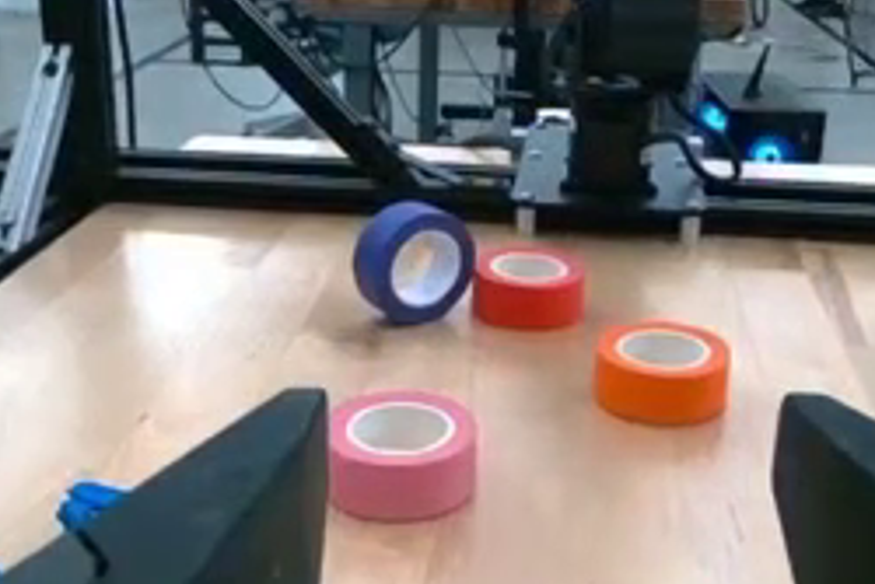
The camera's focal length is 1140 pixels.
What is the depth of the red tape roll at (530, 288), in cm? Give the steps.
Physical span ≈ 5.9 cm
Endpoints: (474, 288), (586, 288)
Span in the image = 586 - 474 = 112 px
Distance from the camera = focal length × physical span / span in the image = 1140 × 5.9 / 112 = 60.1 cm
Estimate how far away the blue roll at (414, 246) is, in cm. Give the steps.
Physical span ≈ 6.2 cm
Endpoints: (414, 204), (414, 323)
Span in the image = 323 - 204 = 119 px
Distance from the camera = focal length × physical span / span in the image = 1140 × 6.2 / 119 = 59.4 cm
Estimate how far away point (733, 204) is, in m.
0.759
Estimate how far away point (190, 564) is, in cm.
7.1
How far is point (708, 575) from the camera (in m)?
0.405
